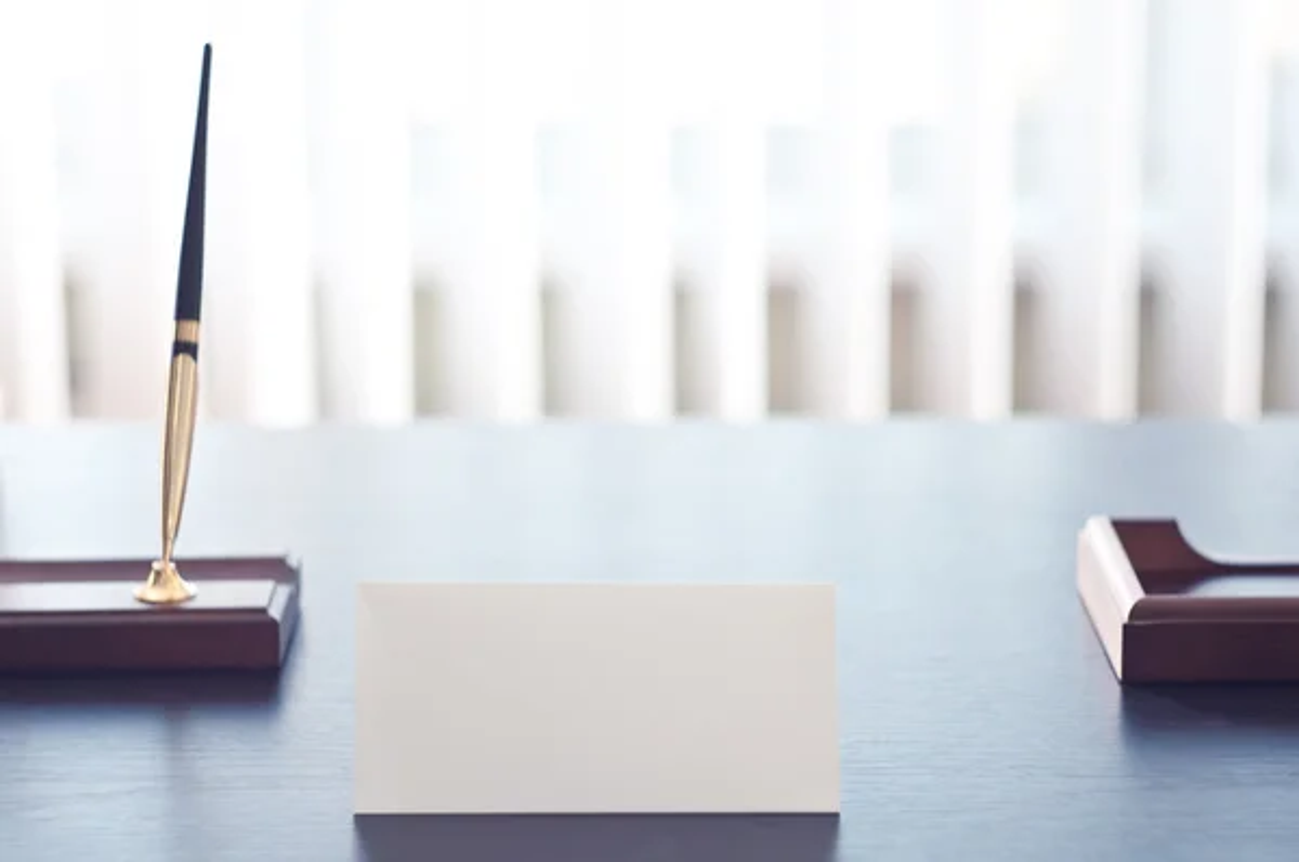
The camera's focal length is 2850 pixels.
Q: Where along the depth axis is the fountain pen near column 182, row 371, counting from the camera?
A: About 98.0 centimetres
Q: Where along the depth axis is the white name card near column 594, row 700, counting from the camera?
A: About 86.0 centimetres
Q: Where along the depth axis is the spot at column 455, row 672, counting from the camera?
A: About 86.0 centimetres
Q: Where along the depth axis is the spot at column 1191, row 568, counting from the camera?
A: About 106.3 centimetres
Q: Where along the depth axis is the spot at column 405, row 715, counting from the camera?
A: About 85.7 centimetres
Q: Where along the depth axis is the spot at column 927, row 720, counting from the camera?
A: About 94.5 centimetres
